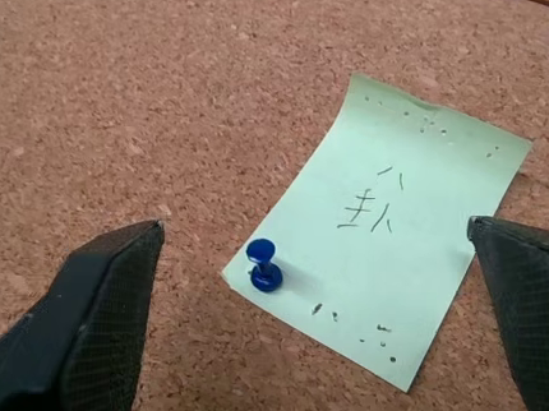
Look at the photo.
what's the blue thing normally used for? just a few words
pinning paper to a board

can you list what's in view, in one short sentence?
there's a pale green note with black marks, a blue push pin, a brown cork surface and two dark gripper fingers.

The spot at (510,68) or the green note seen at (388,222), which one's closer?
the green note seen at (388,222)

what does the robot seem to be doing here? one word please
pinning

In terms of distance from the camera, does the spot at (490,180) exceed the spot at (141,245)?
yes

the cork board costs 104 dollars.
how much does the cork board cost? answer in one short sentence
the cork board costs 104 dollars.

